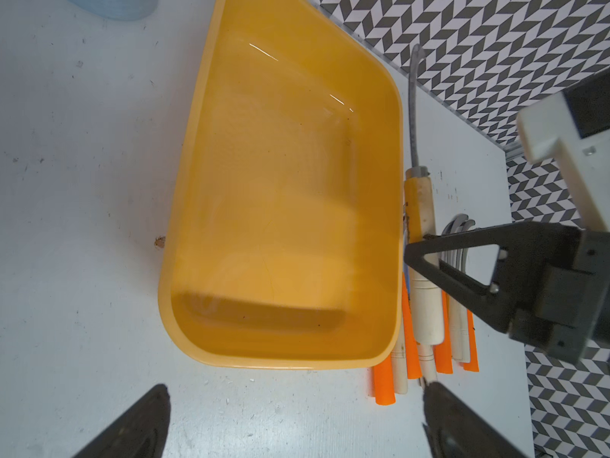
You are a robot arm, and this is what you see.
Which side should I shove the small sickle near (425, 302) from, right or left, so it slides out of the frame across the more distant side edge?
right
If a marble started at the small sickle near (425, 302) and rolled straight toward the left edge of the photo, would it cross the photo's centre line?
yes
